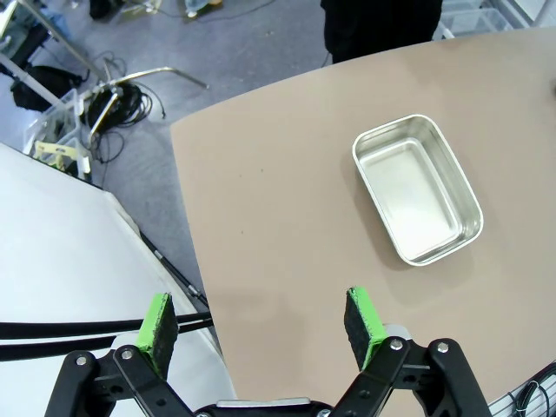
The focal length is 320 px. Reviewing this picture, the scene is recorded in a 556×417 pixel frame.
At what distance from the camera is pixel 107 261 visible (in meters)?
1.01

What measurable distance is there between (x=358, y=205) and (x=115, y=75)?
74.68 inches

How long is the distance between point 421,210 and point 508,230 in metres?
0.15

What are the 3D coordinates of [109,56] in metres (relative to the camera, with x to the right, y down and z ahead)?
(-1.140, -1.063, 1.741)

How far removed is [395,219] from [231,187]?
24.0 centimetres

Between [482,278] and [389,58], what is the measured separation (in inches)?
14.98

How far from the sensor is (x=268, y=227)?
1.444 ft

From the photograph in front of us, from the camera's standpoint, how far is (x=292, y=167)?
45.5cm

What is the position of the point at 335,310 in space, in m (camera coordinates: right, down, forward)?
(0.076, 0.129, 0.400)

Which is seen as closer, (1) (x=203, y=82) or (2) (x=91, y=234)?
(2) (x=91, y=234)

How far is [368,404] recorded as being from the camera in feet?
0.23

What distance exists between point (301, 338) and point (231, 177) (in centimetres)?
25.1

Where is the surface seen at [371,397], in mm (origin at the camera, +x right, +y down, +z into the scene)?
(25, 50, 73)

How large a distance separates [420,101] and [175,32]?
1782 millimetres

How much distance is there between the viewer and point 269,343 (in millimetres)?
403

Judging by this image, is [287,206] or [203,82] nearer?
[287,206]

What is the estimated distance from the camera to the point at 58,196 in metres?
0.99

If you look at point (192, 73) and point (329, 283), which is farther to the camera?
point (192, 73)

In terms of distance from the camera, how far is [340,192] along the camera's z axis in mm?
435

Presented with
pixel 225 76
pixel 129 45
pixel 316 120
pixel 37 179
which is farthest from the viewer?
pixel 129 45

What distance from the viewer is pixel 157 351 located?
102mm

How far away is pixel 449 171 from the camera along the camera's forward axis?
1.273ft

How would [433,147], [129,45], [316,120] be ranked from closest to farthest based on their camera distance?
1. [433,147]
2. [316,120]
3. [129,45]
